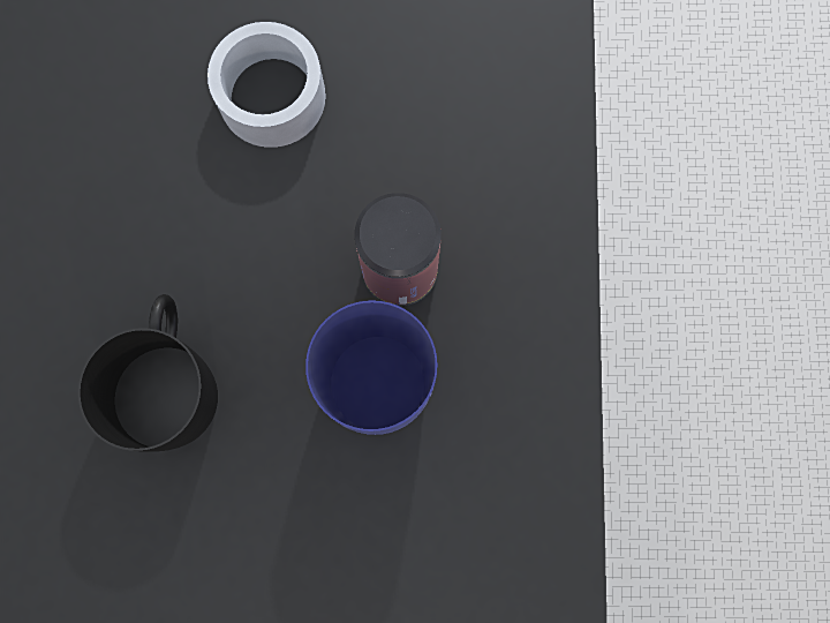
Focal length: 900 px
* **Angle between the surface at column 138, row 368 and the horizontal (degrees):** 0 degrees
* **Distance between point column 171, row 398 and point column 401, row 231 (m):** 0.256 m
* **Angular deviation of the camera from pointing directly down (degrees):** 11 degrees
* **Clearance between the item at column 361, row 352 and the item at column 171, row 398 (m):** 0.087 m
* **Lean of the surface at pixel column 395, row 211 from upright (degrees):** 90 degrees
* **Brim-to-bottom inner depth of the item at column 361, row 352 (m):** 0.117 m
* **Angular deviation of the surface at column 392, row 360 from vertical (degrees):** 90 degrees
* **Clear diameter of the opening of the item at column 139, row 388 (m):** 0.092 m
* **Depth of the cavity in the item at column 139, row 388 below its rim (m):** 0.073 m
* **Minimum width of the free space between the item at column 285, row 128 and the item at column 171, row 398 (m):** 0.161 m
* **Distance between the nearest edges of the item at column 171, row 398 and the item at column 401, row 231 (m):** 0.150 m
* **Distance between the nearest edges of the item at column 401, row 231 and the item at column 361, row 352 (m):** 0.021 m
